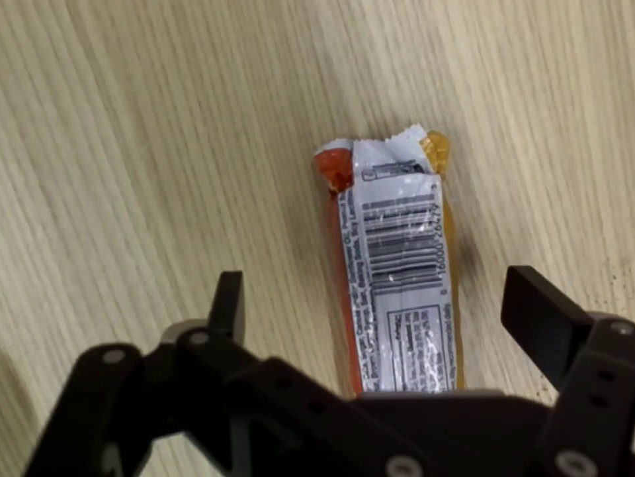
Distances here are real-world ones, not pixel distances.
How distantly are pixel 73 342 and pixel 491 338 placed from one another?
0.559ft

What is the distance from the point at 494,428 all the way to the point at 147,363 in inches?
2.94

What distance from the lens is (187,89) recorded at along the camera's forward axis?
0.589ft

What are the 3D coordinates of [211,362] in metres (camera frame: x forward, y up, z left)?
(0.101, -0.026, 0.023)

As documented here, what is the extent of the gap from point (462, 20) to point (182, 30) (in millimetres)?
102

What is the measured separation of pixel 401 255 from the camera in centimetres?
16.4

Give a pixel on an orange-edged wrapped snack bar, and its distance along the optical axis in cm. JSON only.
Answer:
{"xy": [397, 265], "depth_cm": 16.5}

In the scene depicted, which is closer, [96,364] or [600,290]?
[96,364]

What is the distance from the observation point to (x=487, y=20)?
17.8 cm

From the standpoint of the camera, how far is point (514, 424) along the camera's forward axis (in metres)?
0.090

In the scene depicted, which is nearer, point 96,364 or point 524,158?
point 96,364

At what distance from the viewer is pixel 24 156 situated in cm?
18.2

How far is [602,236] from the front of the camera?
19.1cm

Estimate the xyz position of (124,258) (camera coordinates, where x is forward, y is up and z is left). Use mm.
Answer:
(190, -8, 78)

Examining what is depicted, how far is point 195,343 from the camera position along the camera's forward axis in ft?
0.354

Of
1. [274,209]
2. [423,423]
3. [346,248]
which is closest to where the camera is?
[423,423]

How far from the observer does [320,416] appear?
81 millimetres

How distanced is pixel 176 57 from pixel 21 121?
66mm
